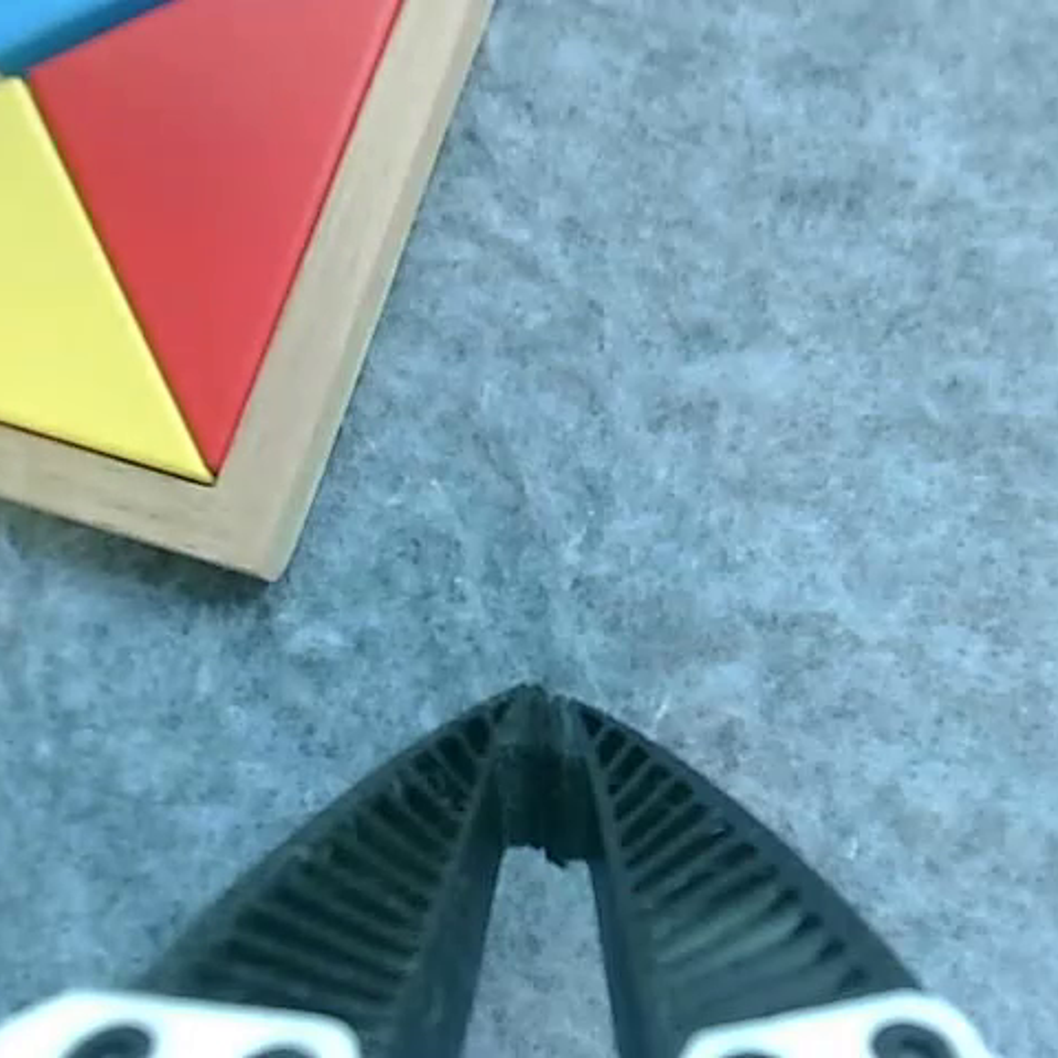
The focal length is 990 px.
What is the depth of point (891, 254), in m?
0.146
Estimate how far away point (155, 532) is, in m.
0.132
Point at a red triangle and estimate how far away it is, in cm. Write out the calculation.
Position in the image: (201, 120)
Edges: (53, 136), (306, 235)
Apparent size = sqrt((306 - 53)^2 + (235 - 136)^2) = 272 px
True size: about 3.9 cm
Depth = focal length * true size / apparent size = 990 * 3.9 / 272 = 14.2 cm
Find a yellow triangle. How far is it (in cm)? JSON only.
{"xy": [9, 325], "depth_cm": 13.6}
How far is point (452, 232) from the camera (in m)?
0.148
